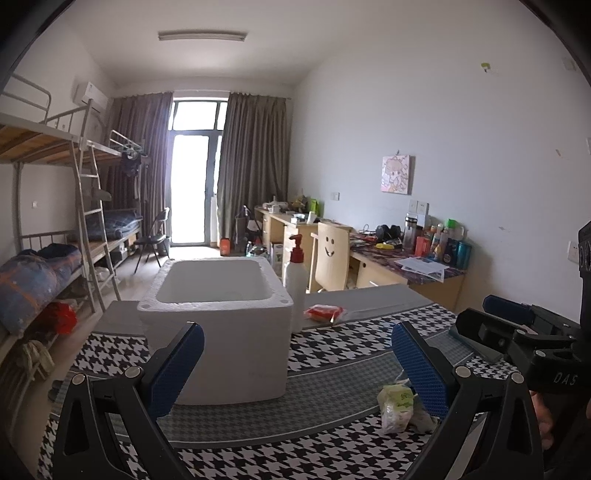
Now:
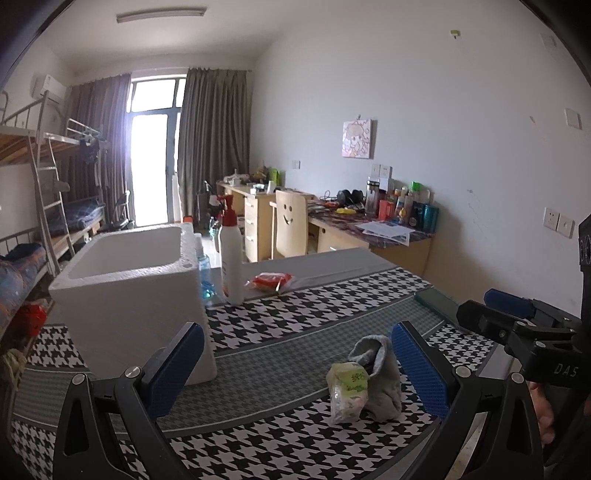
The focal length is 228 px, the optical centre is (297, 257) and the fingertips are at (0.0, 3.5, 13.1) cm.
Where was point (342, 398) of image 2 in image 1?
[394, 412]
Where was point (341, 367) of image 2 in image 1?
[392, 388]
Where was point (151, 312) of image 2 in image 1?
[245, 339]
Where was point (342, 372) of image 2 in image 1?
[394, 391]
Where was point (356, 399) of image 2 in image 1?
[405, 413]
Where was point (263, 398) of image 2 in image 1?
[325, 413]
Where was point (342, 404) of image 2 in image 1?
[394, 417]
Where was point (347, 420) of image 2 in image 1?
[396, 430]
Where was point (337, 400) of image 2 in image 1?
[389, 414]
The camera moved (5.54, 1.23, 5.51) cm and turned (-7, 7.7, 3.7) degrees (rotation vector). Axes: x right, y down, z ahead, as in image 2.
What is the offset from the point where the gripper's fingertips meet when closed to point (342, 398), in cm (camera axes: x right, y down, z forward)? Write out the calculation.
Match in image 1: (394, 412)
Lens distortion: too large to triangulate
Estimated depth ≈ 20.5 cm
Right of the camera ≈ 4.8 cm
Down from the camera ≈ 15.0 cm
Offset = (right, down, depth) - fingertips = (4.8, 15.0, 20.5) - (0.0, 3.5, 13.1) = (4.8, 11.5, 7.4) cm
Would closing now pinch that exact spot? no
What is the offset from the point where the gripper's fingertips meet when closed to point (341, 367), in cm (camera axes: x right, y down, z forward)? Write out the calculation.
Match in image 1: (392, 388)
Lens distortion: too large to triangulate
Estimated depth ≈ 24.4 cm
Right of the camera ≈ 5.2 cm
Down from the camera ≈ 13.1 cm
Offset = (right, down, depth) - fingertips = (5.2, 13.1, 24.4) - (0.0, 3.5, 13.1) = (5.2, 9.6, 11.3) cm
Would closing now pinch that exact spot? no
